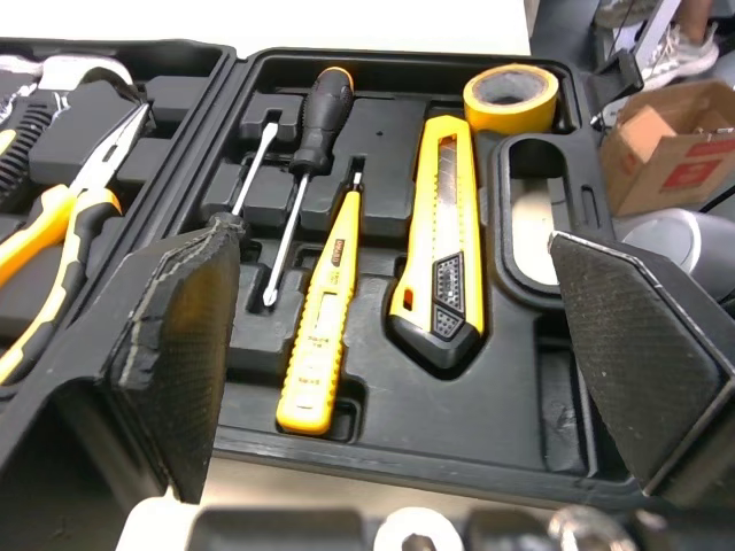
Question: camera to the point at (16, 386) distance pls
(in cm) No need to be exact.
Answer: 14cm or so.

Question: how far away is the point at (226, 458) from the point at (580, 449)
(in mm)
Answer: roughly 116mm

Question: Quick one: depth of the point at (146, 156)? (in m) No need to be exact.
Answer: About 0.21m.

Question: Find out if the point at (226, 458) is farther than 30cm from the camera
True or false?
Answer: False

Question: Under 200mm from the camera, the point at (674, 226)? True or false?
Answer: False

